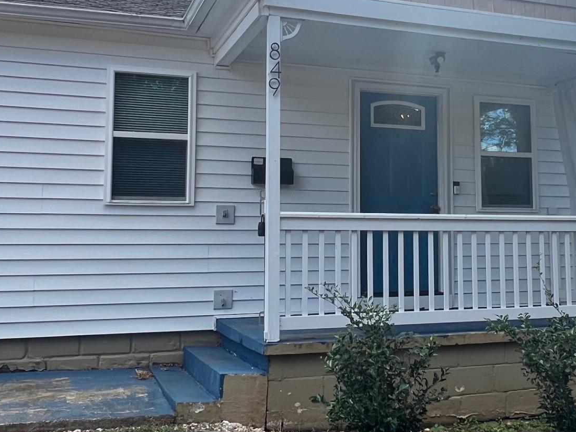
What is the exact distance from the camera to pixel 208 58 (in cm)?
632

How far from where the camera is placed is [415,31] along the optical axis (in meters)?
5.27

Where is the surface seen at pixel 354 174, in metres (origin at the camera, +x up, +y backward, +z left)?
(0.38, -6.56, -0.62)

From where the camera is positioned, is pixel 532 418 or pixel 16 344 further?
pixel 16 344

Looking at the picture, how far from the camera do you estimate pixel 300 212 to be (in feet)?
17.1

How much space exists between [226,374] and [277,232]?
3.15 feet

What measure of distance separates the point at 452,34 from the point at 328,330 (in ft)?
8.01

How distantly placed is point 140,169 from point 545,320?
11.8 ft

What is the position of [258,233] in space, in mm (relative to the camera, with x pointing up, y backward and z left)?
(-141, -6110, 237)

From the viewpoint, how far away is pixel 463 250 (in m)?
6.11

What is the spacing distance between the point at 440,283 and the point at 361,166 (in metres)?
1.34

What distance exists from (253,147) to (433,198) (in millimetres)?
1804

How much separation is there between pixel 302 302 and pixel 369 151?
2.29 meters

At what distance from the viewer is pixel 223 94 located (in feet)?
20.8

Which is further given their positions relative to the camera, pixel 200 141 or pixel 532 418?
pixel 200 141

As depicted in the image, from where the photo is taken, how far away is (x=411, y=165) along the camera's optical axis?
22.2ft

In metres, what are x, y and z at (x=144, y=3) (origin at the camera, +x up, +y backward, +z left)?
(1.96, -6.62, 1.32)

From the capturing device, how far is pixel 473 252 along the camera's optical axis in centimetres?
516

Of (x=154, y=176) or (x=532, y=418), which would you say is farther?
(x=154, y=176)

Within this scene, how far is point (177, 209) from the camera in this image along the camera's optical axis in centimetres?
618

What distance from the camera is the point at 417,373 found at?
4.06m
